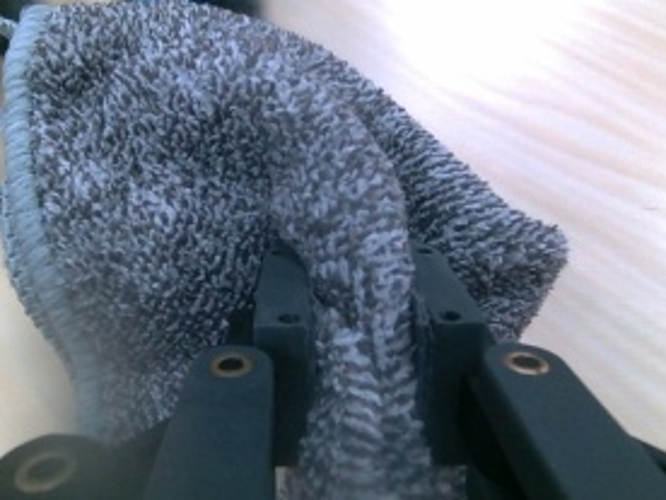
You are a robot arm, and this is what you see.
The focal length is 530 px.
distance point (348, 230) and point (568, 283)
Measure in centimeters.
13.0
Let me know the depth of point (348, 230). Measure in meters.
0.087
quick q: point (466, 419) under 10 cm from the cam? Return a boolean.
True
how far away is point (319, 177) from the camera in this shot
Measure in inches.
3.6
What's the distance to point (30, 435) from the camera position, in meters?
0.157
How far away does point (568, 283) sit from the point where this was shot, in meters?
0.188
